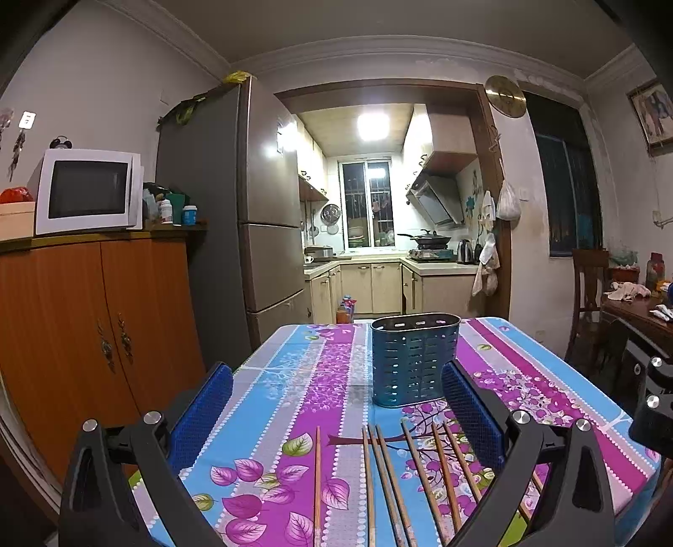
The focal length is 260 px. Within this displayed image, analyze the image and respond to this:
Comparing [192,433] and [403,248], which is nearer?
[192,433]

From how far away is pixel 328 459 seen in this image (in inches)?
11.55

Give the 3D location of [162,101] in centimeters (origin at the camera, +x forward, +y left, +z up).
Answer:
(95.1, 100.2, 107.4)

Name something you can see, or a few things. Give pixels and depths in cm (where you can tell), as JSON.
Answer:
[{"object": "orange cabinet", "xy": [84, 337]}, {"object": "microwave", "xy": [88, 195]}, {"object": "floral tablecloth", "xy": [295, 400], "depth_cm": 44.4}, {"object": "blue perforated utensil holder", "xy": [414, 360], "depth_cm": 38.6}, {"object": "grey fridge", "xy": [236, 219], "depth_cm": 95.3}]

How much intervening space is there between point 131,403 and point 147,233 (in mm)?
568

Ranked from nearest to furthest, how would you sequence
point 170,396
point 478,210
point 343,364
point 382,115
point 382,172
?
point 343,364 < point 170,396 < point 478,210 < point 382,115 < point 382,172

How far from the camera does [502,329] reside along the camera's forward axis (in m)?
0.672

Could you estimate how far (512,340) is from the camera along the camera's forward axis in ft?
1.915

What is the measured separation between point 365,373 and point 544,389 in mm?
384

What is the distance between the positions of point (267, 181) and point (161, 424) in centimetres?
115.1

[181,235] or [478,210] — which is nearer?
[181,235]

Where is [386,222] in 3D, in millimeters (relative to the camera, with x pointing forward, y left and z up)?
(3794, -771, 971)

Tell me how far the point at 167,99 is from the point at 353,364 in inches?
66.92

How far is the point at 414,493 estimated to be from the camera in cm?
21.8

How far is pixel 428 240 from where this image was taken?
2.345 metres

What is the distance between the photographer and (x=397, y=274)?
3.246 metres

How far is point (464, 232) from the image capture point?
2.214m

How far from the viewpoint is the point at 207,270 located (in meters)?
1.017
